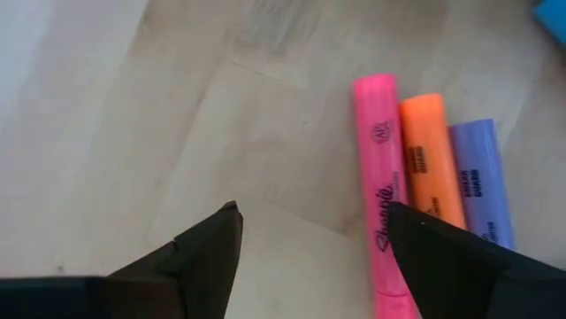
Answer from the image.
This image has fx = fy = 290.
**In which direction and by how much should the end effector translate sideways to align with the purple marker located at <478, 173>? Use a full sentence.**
The lateral move that lines the hand up with the purple marker located at <478, 173> is 0.068 metres to the right.

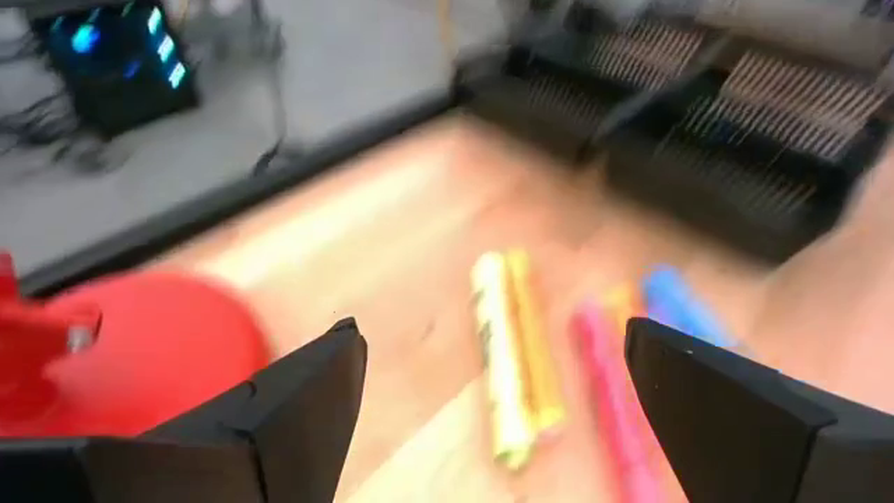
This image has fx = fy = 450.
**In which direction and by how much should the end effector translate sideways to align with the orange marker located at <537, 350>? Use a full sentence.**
The lateral move that lines the hand up with the orange marker located at <537, 350> is 0.038 metres to the right.

